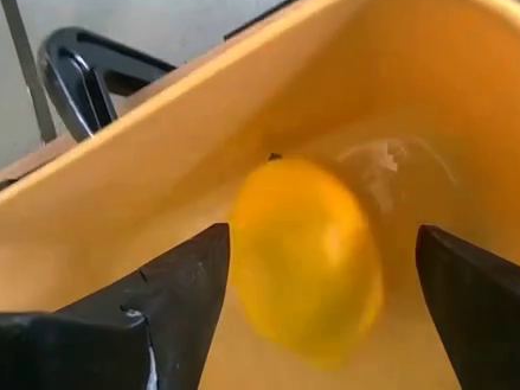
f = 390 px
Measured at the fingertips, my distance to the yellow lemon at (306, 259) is 0.010m.
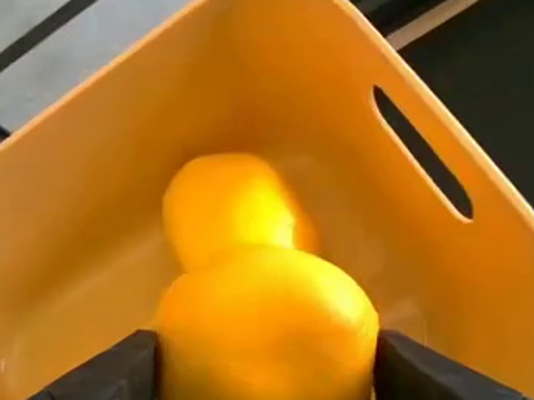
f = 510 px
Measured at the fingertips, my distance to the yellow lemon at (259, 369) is 0.016m.
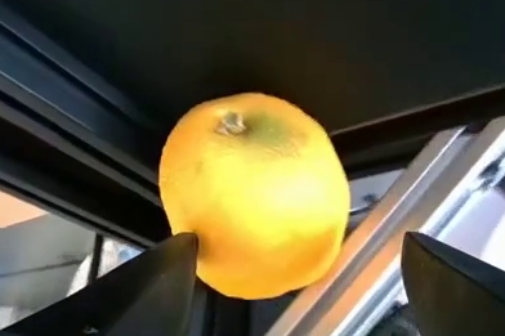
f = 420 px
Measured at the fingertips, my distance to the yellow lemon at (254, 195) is 0.017m.
